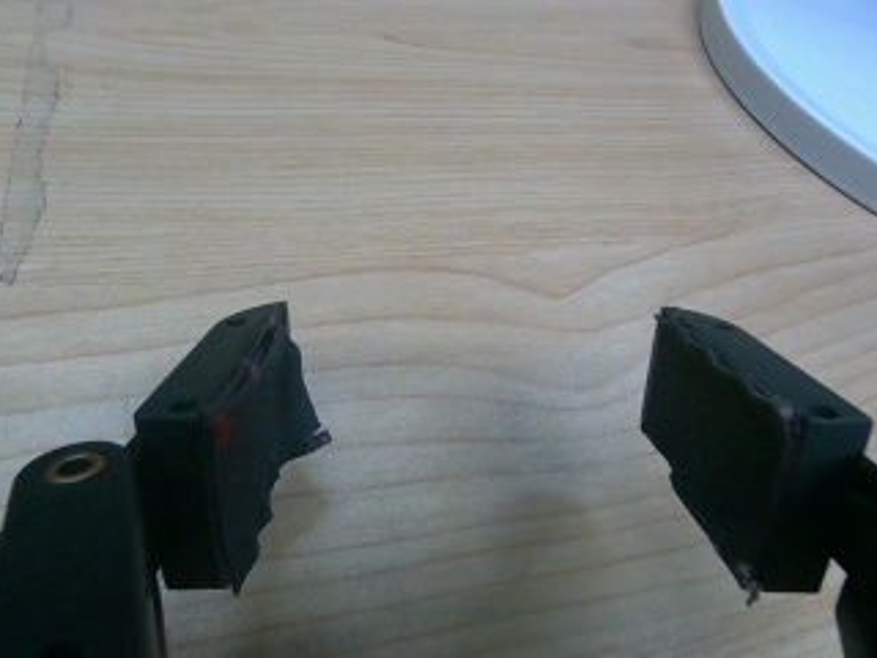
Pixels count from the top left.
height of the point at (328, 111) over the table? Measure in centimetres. 0.0 cm
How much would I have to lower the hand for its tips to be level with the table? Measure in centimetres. 2.1 cm
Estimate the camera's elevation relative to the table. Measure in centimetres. 11.4 cm
